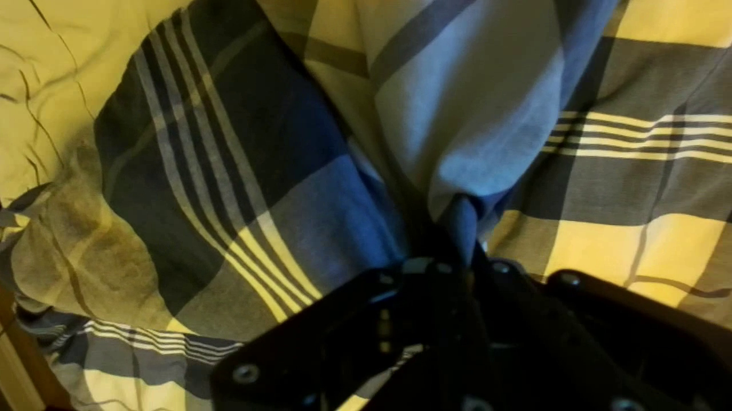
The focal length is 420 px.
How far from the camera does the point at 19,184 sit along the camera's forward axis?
47.8cm

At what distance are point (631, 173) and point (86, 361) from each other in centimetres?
70.3

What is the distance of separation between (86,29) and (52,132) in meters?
0.126

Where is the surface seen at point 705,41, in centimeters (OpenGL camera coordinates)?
(24.3, 12.0, -30.4)

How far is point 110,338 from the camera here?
560 mm

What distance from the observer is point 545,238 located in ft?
1.339

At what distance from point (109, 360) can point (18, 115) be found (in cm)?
33.8

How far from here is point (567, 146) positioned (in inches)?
14.41

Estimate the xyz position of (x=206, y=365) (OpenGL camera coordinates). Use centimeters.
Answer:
(-21.8, -21.1, -56.0)

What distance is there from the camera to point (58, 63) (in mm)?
399

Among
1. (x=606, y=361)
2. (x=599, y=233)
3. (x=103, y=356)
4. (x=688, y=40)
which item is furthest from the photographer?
(x=103, y=356)

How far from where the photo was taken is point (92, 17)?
372 millimetres

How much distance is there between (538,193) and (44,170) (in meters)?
0.521

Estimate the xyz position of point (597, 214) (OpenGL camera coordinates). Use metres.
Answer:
(0.211, -0.007, -0.389)

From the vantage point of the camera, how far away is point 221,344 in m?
0.536

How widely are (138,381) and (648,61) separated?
2.262ft

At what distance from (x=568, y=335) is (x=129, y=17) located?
0.421 metres

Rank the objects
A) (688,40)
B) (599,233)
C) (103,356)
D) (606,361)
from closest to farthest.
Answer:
(606,361) < (688,40) < (599,233) < (103,356)

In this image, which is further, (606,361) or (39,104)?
(39,104)

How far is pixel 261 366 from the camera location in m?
0.087

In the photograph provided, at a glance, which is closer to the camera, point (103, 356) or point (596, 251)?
point (596, 251)

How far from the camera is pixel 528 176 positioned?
0.395 meters

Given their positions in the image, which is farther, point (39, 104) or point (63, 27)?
point (39, 104)
